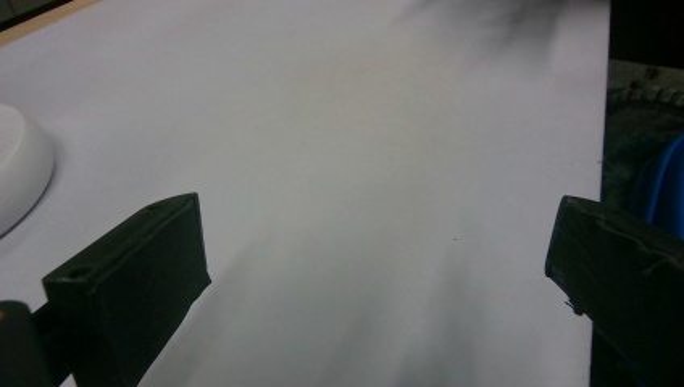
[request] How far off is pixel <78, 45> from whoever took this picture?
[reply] Pixel <78, 45> is at a depth of 12.7 inches.
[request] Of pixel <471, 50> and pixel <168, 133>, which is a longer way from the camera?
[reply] Of pixel <471, 50> and pixel <168, 133>, the one sitting further away is pixel <471, 50>.
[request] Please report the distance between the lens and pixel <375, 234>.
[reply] The picture puts pixel <375, 234> at a depth of 7.0 inches.
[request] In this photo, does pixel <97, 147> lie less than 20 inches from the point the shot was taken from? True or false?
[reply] True.
